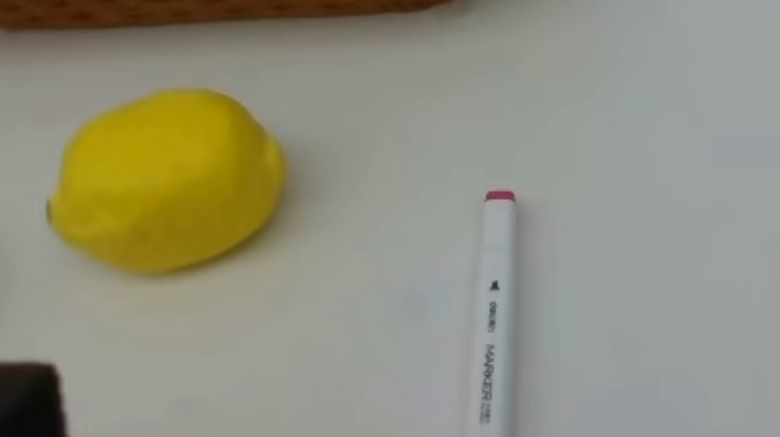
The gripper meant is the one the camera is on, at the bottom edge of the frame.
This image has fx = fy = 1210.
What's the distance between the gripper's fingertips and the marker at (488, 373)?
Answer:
30.1 cm
